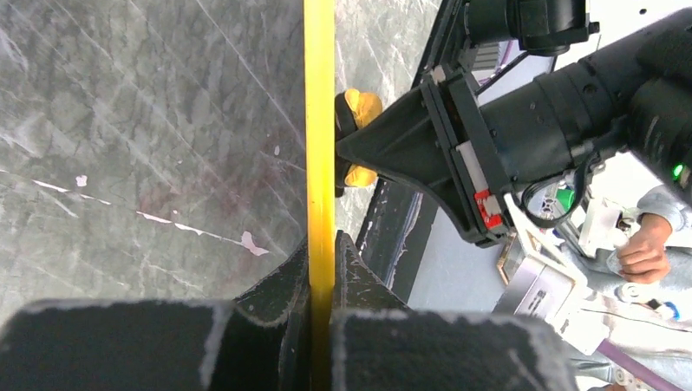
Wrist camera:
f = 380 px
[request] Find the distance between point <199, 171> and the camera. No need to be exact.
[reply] 28cm.
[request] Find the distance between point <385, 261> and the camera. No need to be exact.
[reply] 44cm.
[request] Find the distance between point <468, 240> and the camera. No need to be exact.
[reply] 21cm.
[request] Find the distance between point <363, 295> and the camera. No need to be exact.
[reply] 8cm.
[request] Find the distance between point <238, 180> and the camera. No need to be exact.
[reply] 30cm.
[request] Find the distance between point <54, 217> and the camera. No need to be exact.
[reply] 22cm.
